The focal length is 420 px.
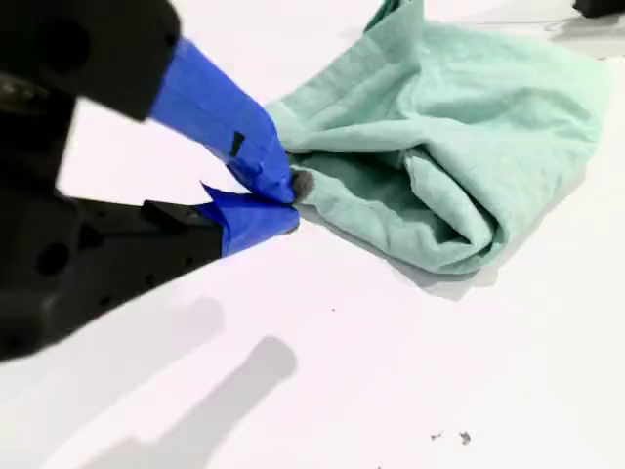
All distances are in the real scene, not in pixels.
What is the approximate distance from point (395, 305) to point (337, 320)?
0.024 meters

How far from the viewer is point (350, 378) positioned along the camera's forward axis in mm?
143

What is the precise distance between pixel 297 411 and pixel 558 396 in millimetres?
81

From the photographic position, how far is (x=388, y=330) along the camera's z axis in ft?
0.516

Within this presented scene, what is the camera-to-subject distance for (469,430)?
127 millimetres

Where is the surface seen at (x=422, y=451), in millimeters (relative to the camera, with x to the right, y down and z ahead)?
(25, 71, 124)

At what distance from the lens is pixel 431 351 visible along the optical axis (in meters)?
0.149

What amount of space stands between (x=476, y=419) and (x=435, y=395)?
1.4 cm

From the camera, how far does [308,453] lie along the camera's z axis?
125mm

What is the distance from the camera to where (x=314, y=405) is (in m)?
0.136

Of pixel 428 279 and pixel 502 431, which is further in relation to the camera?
pixel 428 279

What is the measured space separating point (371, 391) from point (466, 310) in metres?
0.051

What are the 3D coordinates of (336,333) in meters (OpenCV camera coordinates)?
(0.001, 0.044, 0.157)

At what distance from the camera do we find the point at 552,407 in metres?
0.131

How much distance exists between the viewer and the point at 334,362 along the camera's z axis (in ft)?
0.487

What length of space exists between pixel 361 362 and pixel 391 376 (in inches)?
0.45

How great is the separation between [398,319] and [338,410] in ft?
0.141

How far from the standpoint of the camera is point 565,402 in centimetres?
13.2

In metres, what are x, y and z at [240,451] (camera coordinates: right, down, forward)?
(-0.028, 0.073, 0.126)
